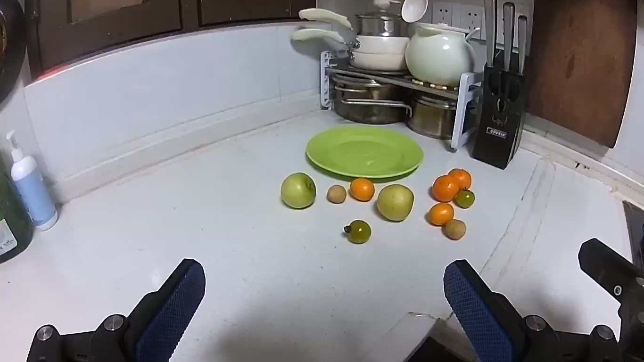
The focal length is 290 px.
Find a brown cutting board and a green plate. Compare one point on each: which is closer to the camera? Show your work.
Brown cutting board: pixel (564, 89), depth ≈ 46.1 cm
Green plate: pixel (357, 151), depth ≈ 56.8 cm
Compare the depths: 46.1 < 56.8
Closer to the camera: brown cutting board
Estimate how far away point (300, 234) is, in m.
0.366
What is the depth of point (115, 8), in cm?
41.0
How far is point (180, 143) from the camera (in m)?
0.566
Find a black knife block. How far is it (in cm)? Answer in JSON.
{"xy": [501, 102], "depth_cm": 46.5}
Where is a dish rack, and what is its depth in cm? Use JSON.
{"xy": [467, 92], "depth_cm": 50.3}
